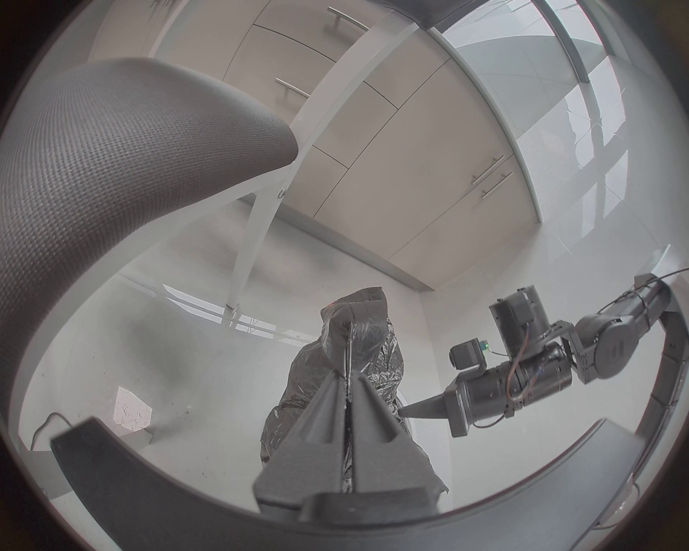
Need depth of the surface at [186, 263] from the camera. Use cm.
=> 40.6cm
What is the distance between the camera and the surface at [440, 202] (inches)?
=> 23.6in
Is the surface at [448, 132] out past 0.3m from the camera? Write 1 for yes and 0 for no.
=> 1
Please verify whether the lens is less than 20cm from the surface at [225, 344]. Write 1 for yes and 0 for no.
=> 0
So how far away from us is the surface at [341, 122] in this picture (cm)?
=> 41.5cm
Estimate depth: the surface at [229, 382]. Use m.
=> 0.336m
